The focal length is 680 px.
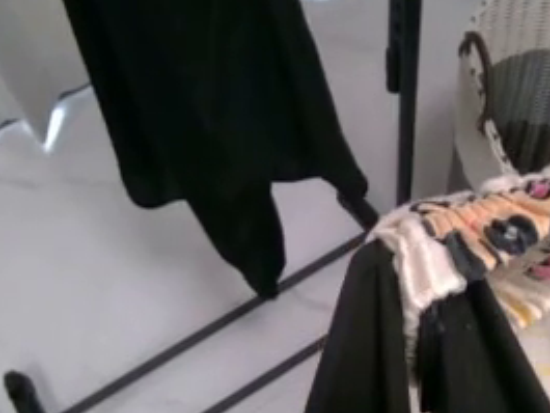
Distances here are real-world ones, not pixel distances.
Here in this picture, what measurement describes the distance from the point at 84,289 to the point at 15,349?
0.16m

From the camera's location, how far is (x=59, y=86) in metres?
1.54

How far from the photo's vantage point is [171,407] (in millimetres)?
1162

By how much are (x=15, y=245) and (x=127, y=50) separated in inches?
34.90

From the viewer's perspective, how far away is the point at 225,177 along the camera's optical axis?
0.71 metres

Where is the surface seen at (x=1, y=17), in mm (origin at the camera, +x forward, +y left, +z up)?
(1381, 514, 353)

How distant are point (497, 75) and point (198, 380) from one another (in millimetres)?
738

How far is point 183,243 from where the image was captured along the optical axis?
4.470ft

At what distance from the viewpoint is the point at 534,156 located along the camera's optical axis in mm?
1280

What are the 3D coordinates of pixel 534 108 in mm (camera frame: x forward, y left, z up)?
(1230, -481, 180)

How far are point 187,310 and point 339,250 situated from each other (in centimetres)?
30.7

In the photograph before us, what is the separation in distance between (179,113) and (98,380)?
27.97 inches

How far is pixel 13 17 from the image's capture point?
1394mm

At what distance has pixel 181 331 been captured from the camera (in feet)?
4.09

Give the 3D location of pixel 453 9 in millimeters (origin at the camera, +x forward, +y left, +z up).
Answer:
(1675, -442, 481)

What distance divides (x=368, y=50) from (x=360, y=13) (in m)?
0.12

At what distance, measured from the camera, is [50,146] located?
60.61 inches

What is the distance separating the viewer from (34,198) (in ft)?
4.83
